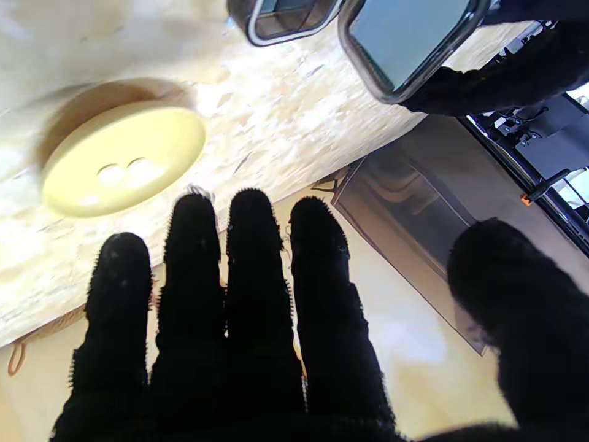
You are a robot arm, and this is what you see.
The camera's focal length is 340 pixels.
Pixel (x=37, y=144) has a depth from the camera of 0.16 metres.
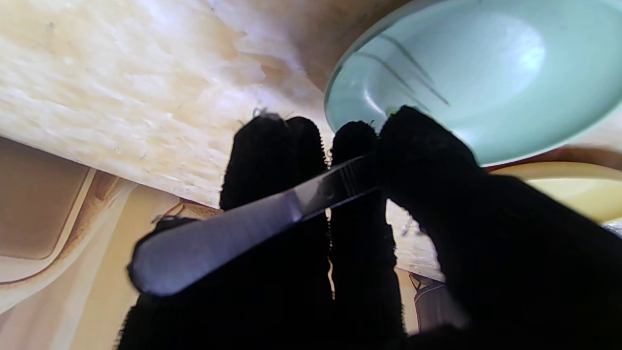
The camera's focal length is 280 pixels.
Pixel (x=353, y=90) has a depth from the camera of 0.12 metres.
